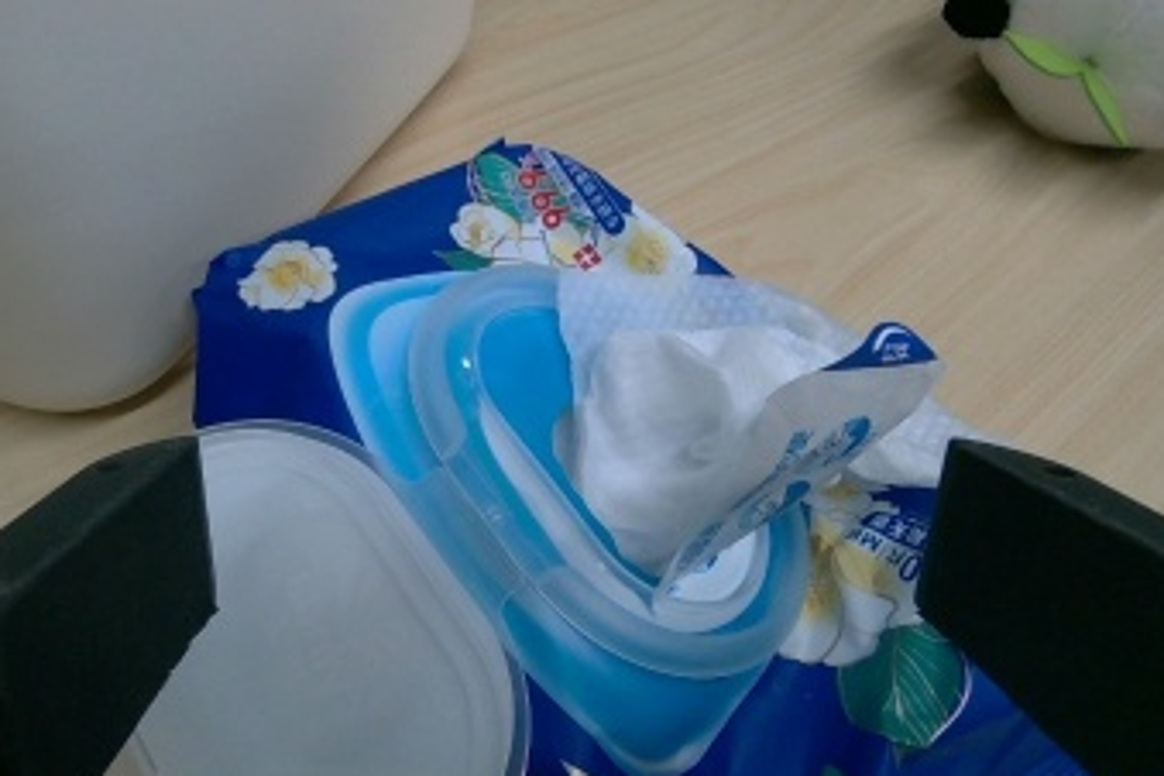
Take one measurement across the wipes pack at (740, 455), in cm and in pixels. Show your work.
Real span ≈ 8.2 cm
Opposite edges: (504, 644), (901, 327)
Span in the image = √((901 - 504)² + (644 - 327)²) = 508 px
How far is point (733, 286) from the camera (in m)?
0.19
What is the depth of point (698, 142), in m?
0.31
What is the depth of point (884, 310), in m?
0.26
